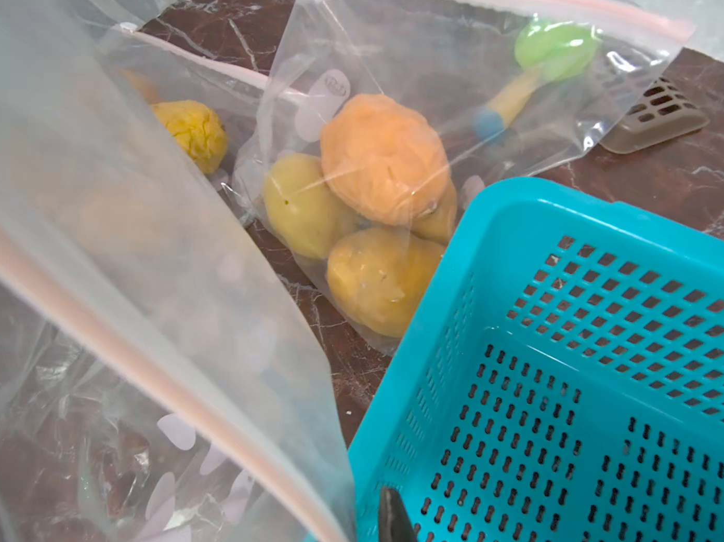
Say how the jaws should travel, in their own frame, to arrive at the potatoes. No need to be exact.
37 mm to the left / 40 mm up / 152 mm forward
